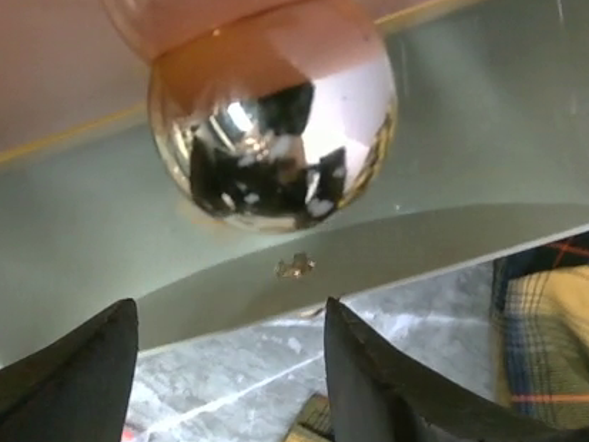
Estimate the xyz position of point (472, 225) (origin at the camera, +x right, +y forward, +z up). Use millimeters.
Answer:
(64, 208, -2)

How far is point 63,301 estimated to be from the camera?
0.683 ft

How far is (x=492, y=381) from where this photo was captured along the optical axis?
30.2cm

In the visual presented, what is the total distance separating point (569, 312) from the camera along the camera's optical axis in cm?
25.2

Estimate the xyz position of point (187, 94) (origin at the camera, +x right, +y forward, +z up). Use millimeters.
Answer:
(-23, 121, 27)

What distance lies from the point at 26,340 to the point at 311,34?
0.14 meters

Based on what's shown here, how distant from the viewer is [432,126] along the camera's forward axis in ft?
0.76

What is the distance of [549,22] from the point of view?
18.4 cm

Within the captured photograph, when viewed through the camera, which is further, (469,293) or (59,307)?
(469,293)

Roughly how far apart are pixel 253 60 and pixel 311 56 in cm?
1.2

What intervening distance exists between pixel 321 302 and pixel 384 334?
0.11m

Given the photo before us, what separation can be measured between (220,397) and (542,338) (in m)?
0.16

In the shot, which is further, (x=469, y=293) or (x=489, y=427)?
(x=469, y=293)

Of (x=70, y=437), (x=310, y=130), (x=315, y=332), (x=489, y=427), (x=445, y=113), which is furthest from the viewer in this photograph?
(x=315, y=332)

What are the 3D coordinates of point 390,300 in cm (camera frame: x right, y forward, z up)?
(4.8, 28.7, -4.0)

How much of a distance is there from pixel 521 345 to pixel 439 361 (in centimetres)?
5.0

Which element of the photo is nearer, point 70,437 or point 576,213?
point 70,437

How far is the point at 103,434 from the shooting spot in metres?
0.11

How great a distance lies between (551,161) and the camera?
200 millimetres

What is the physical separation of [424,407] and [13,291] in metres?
0.16

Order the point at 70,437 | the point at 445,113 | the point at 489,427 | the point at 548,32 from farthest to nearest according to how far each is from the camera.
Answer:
the point at 445,113, the point at 548,32, the point at 70,437, the point at 489,427

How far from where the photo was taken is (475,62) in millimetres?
213

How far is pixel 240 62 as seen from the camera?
0.388 ft
